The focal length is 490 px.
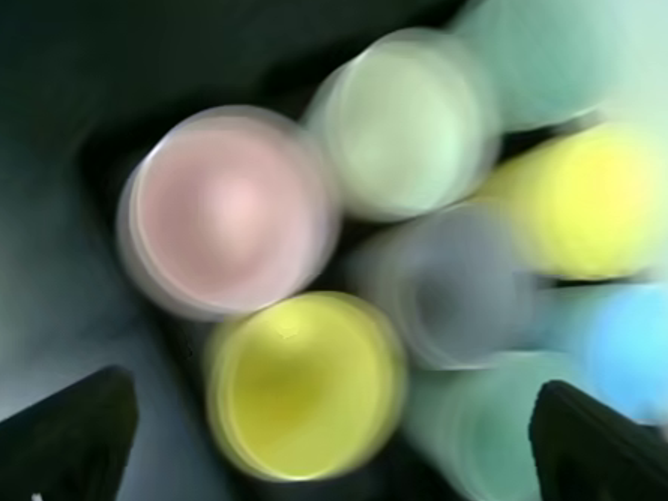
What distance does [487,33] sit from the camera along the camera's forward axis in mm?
296

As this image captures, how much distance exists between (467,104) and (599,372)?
182 mm

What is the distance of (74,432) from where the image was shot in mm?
76

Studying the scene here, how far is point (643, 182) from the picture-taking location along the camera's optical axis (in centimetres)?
33.1

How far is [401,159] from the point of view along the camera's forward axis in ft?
0.79

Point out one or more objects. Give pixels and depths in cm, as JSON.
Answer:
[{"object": "pink cup", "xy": [230, 212], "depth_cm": 20.8}, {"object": "grey cup", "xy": [446, 287], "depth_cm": 26.7}, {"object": "yellow cup", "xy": [305, 384], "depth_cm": 22.3}]

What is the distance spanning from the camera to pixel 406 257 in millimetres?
254

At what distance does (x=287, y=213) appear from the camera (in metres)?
0.21

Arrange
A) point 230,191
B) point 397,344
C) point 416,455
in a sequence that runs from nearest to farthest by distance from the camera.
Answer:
point 230,191 → point 397,344 → point 416,455

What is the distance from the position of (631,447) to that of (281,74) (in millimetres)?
287

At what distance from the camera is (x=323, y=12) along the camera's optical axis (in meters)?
0.33

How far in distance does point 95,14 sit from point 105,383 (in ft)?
0.82

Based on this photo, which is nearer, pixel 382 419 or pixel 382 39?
pixel 382 419

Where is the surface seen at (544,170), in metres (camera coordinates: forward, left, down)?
(0.302, -0.128, -0.049)

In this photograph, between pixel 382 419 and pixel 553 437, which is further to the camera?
pixel 382 419

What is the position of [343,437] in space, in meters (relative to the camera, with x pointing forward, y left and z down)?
(0.225, -0.004, 0.087)

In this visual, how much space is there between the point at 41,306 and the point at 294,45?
8.55 inches

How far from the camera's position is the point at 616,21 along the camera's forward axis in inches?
14.86
